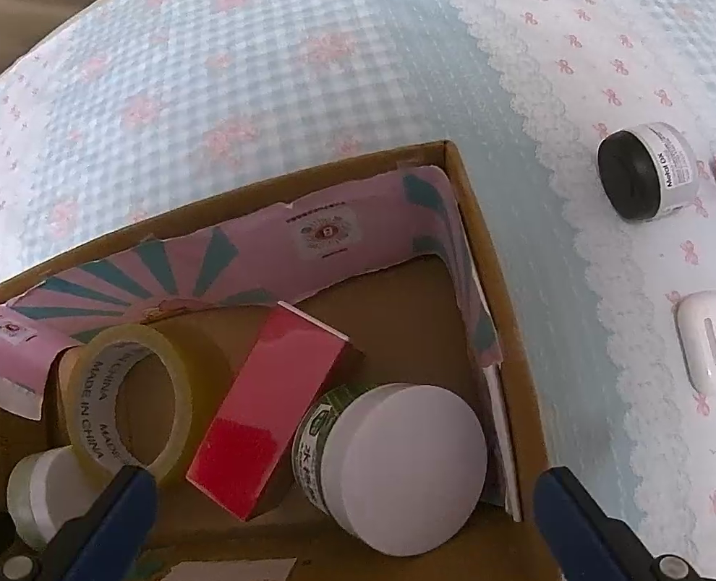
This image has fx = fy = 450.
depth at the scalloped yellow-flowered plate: Scalloped yellow-flowered plate not visible
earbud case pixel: (709, 341)
